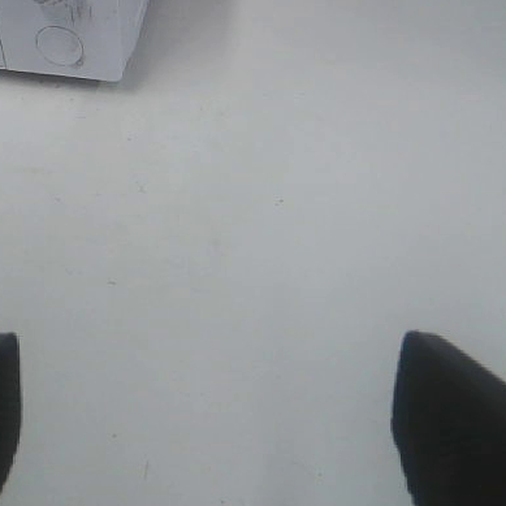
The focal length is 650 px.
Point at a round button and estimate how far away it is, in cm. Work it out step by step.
Position in the image: (59, 43)
Edge pixels: (37, 46), (82, 46)
Apparent size = 82 − 37 = 45 px
Real size ≈ 3.5 cm
Depth = focal length × real size / apparent size = 650 × 3.5 / 45 = 50.6 cm
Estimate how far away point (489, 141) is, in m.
0.521
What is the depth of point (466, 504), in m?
0.095
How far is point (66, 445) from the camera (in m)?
0.350
